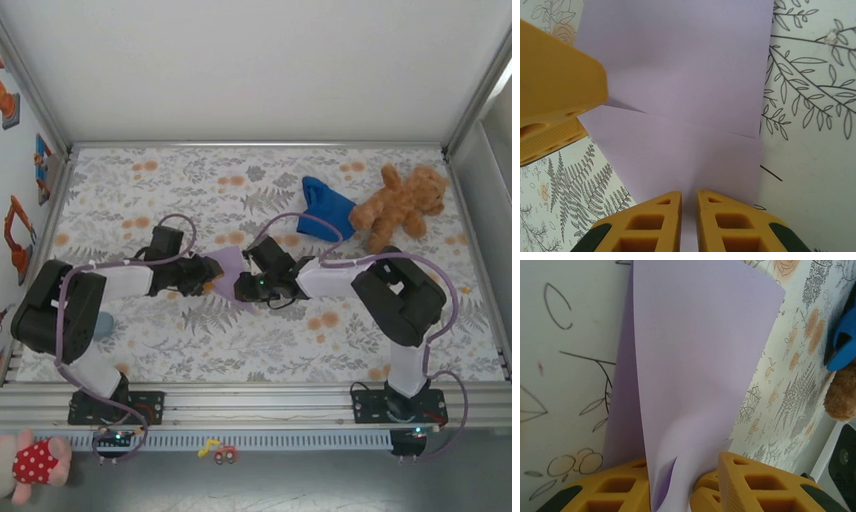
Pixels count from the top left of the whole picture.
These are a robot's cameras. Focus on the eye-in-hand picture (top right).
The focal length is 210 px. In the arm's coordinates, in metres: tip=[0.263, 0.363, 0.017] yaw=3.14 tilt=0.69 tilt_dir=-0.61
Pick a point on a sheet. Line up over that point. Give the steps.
Sheet: pixel (677, 79)
Going straight down, the gripper lands at: (689, 201)
Gap right in the picture ≈ -0.005 m
Gap up in the picture ≈ 0.055 m
Picture right, in the arm's axes = (cos(yaw), sin(yaw)) = (cos(3.14), sin(3.14)) = (-1.000, 0.002)
Picture up, in the arm's axes = (-sin(yaw), cos(yaw)) = (-0.002, -1.000)
Move = gap right × picture right + gap up × picture up = -0.005 × (-1.000, 0.002) + 0.055 × (-0.002, -1.000) = (0.005, -0.055) m
Goal = tip + move = (0.263, 0.363) + (0.005, -0.055) = (0.268, 0.308) m
Distance to move = √(0.005² + (-0.055)²) = 0.055 m
Lined up before the move (within 0.02 m)? 0.055 ≥ 0.02, so no
